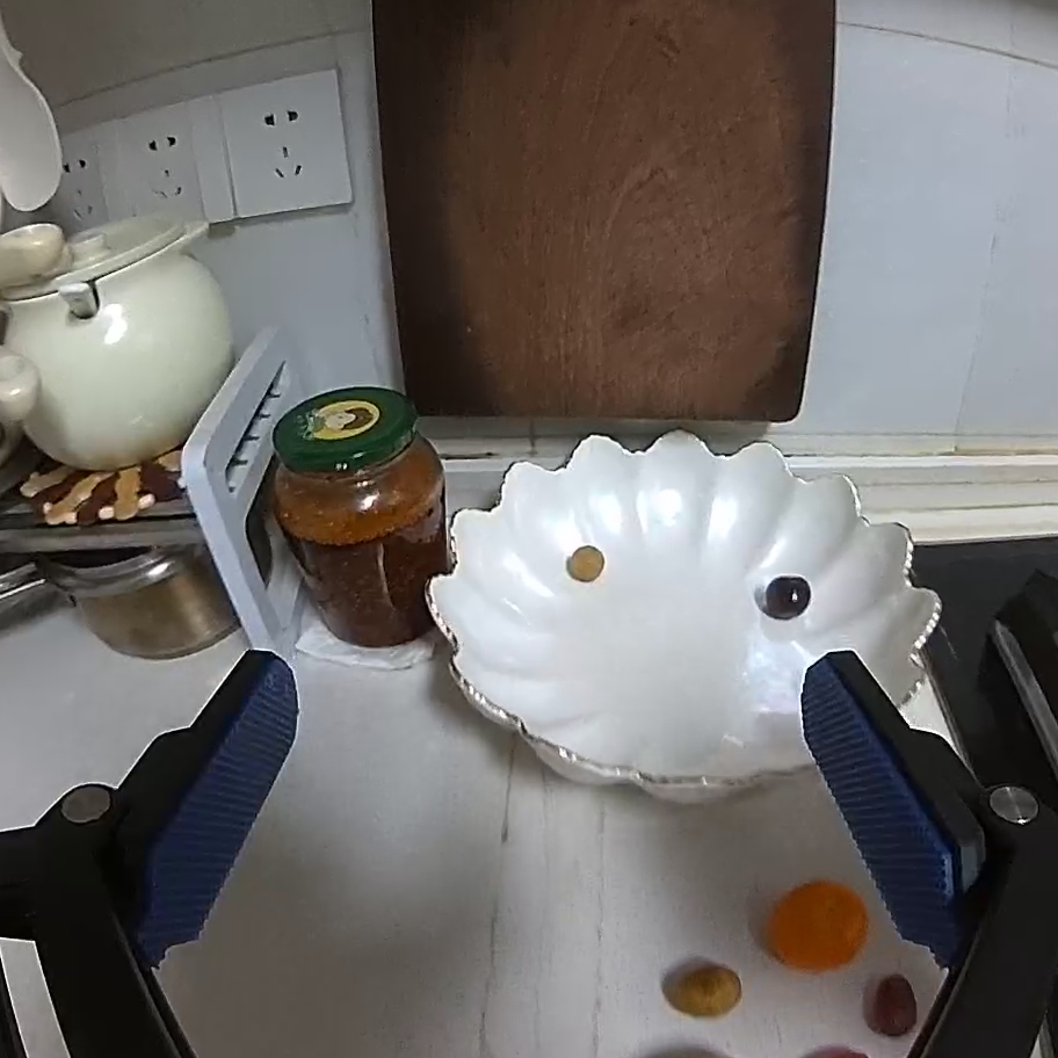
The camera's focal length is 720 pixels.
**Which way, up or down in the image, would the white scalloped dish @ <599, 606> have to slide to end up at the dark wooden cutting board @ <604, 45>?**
up

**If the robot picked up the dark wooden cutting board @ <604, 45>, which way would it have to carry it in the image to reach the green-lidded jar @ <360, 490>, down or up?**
down

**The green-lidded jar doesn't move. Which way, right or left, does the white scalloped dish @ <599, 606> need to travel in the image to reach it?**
left

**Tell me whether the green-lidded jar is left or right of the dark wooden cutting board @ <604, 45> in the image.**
left

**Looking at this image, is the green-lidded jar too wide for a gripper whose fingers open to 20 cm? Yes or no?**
No.

